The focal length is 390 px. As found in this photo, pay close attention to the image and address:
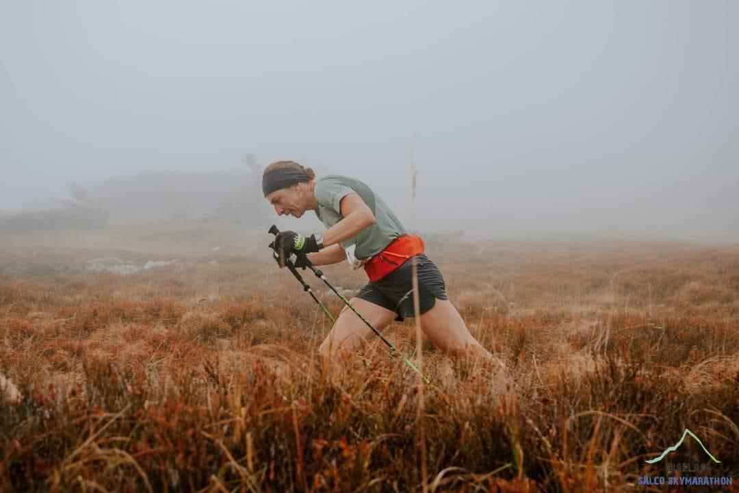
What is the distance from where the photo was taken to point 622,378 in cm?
216

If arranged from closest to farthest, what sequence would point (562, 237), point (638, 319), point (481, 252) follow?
1. point (638, 319)
2. point (481, 252)
3. point (562, 237)

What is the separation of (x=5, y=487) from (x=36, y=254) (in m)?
26.3

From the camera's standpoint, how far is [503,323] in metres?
6.02

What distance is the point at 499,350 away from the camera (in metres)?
4.96

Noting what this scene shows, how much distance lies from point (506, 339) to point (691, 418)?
2959mm

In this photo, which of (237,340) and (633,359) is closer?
(633,359)

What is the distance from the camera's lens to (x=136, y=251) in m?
27.4

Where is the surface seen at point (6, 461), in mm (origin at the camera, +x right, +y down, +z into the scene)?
(-1247, 739, 1338)

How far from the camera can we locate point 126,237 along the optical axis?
39.8 metres

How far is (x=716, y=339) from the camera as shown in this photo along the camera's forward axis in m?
5.20

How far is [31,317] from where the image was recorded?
7.36m

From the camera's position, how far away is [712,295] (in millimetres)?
9594

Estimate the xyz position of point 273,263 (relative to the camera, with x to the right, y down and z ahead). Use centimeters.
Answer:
(-493, 89, 1997)

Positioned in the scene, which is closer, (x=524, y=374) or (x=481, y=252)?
(x=524, y=374)

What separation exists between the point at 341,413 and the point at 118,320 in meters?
7.15

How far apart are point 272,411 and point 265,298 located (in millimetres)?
8944

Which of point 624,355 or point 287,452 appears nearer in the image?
point 287,452

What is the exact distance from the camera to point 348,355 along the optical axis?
8.27ft

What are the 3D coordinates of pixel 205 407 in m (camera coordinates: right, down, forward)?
(-0.75, 0.73, 1.77)

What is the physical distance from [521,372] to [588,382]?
575 mm

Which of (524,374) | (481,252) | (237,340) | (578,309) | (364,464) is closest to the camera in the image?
(364,464)

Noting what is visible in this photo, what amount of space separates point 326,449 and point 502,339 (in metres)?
4.24
